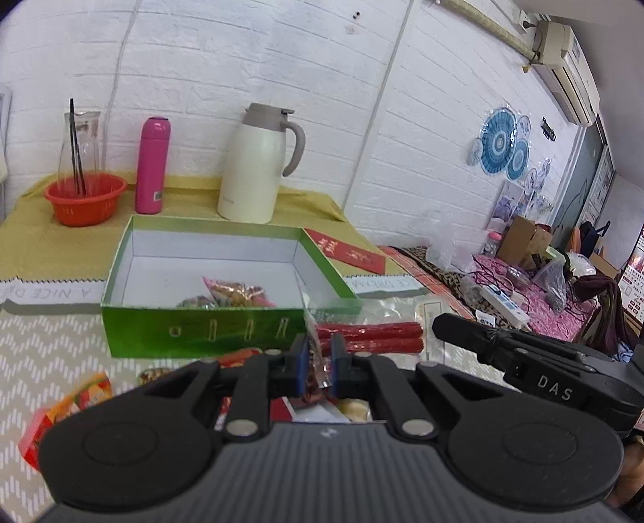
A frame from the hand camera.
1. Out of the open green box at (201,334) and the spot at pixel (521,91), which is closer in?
From the camera's viewpoint, the closer of the open green box at (201,334) and the spot at pixel (521,91) is the open green box at (201,334).
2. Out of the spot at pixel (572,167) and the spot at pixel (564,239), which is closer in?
From the camera's viewpoint, the closer of the spot at pixel (572,167) and the spot at pixel (564,239) is the spot at pixel (572,167).
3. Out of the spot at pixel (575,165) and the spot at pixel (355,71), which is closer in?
From the camera's viewpoint, the closer of the spot at pixel (575,165) and the spot at pixel (355,71) is the spot at pixel (355,71).
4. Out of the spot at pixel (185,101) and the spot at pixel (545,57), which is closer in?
From the camera's viewpoint, the closer of the spot at pixel (185,101) and the spot at pixel (545,57) is the spot at pixel (185,101).
